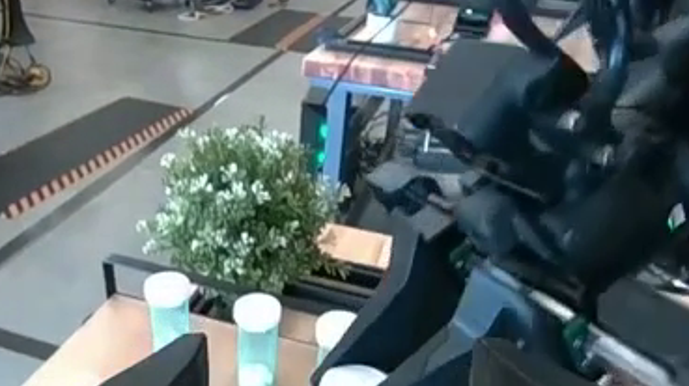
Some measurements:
**If the hand keeps moving straight where it points, how far until the fingertips are level with the white cap at (x=258, y=308)?**
The forward offset of the white cap at (x=258, y=308) from the gripper's fingertips along the approach axis is 8.7 inches.

**For the white cap at (x=258, y=308), what's the left/right correction for the gripper?**
Centering the tool tip on the white cap at (x=258, y=308) calls for a sideways translation of 1.3 inches to the left.

